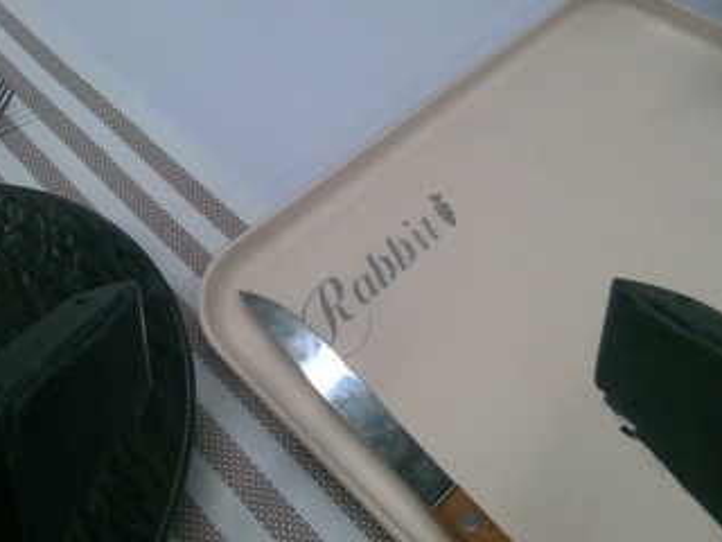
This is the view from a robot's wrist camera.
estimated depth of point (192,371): 16.2 cm.
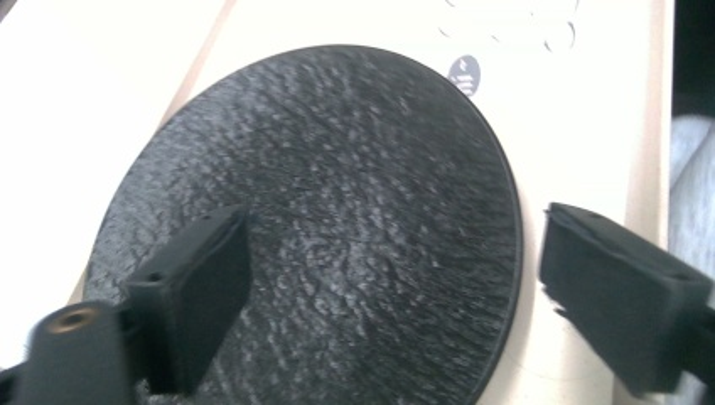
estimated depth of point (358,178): 17.1 cm.
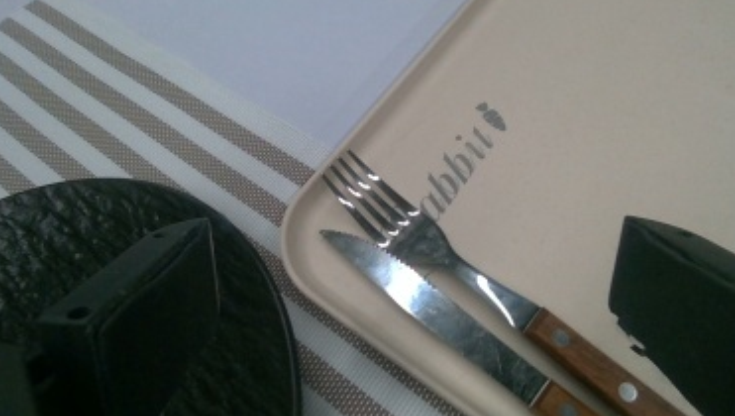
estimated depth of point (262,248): 19.7 cm.
